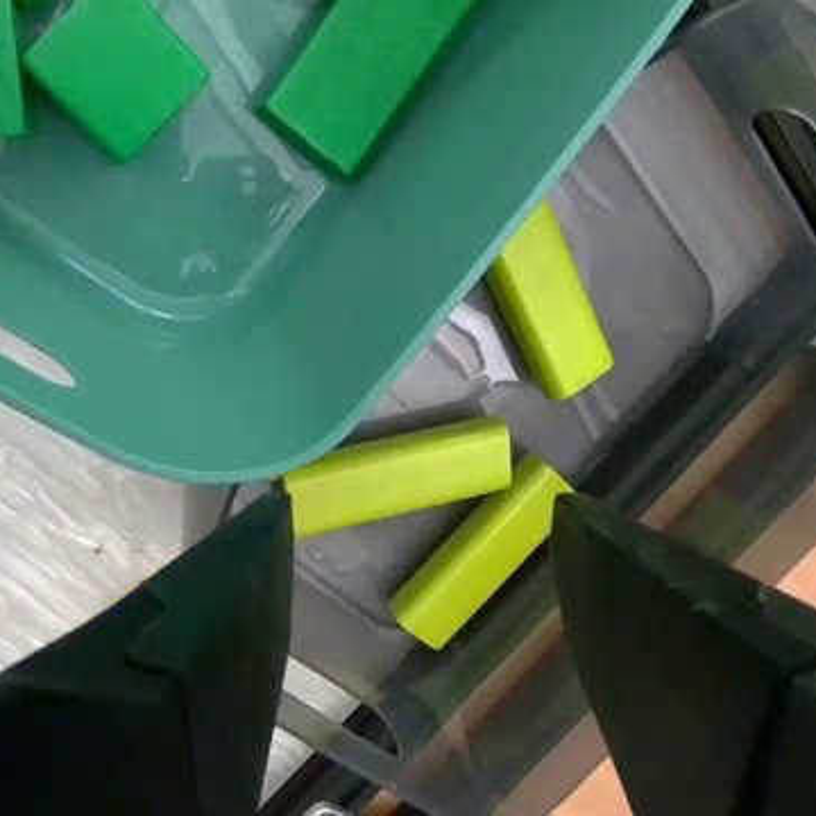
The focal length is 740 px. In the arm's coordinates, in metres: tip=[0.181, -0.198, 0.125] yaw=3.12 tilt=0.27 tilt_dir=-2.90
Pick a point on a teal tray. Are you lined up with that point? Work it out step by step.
Teal tray: at (223, 286)
Going straight down, the gripper lands at: (331, 425)
Offset right in the image ≈ -0.014 m
Offset up in the image ≈ 0.020 m
Image right, in the arm's axes = (cos(yaw), sin(yaw)) = (cos(3.12), sin(3.12)) = (-1.000, 0.022)
Image up, in the arm's axes = (-sin(yaw), cos(yaw)) = (-0.022, -1.000)
Move = offset right × image right + offset up × image up = -0.014 × (-1.000, 0.022) + 0.020 × (-0.022, -1.000) = (0.014, -0.020) m
New position = tip + move = (0.181, -0.198) + (0.014, -0.020) = (0.195, -0.218) m
Distance to move = √(0.014² + (-0.020)²) = 0.024 m
Lined up (within 0.02 m)? 0.024 ≥ 0.02, so no
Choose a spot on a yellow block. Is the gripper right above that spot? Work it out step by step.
Yellow block: at (490, 545)
Going straight down, the gripper lands at: (331, 425)
Offset right in the image ≈ 0.074 m
Offset up in the image ≈ -0.072 m
Image right, in the arm's axes = (cos(yaw), sin(yaw)) = (cos(3.12), sin(3.12)) = (-1.000, 0.022)
Image up, in the arm's axes = (-sin(yaw), cos(yaw)) = (-0.022, -1.000)
Move = offset right × image right + offset up × image up = 0.074 × (-1.000, 0.022) + (-0.072) × (-0.022, -1.000) = (-0.072, 0.074) m
New position = tip + move = (0.181, -0.198) + (-0.072, 0.074) = (0.109, -0.124) m
Distance to move = √((-0.072)² + 0.074²) = 0.103 m
Lined up (within 0.02 m)? 0.103 ≥ 0.02, so no
